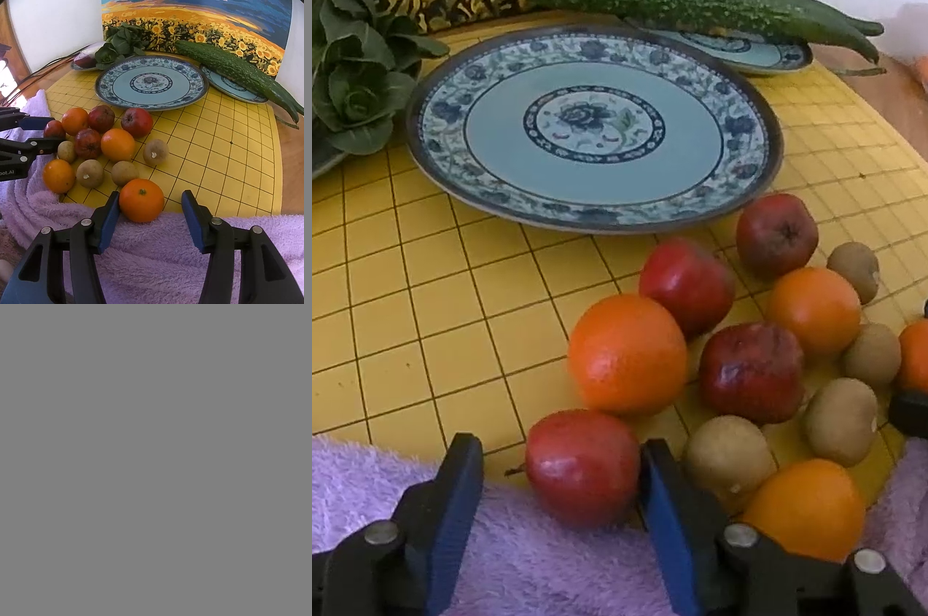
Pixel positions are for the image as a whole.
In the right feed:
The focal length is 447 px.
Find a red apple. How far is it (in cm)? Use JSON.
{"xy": [582, 466], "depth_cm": 9.9}
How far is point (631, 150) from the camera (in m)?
0.185
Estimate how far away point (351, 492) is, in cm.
11.4
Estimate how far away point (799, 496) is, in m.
0.095
